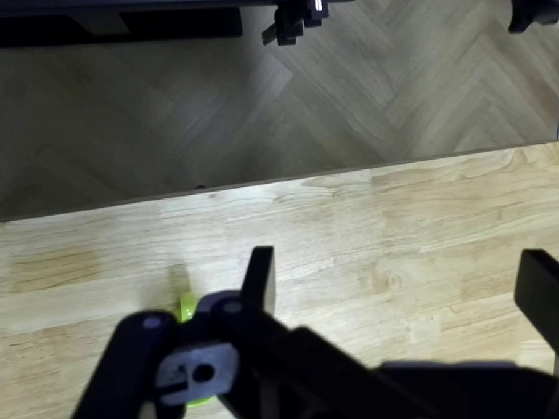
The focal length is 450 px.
closest to lens, pixel 537,100 or pixel 106,80 - Pixel 106,80
pixel 106,80 to pixel 61,100 straight line - 0.4 ft
pixel 556,137 distance from lens - 5.0 ft
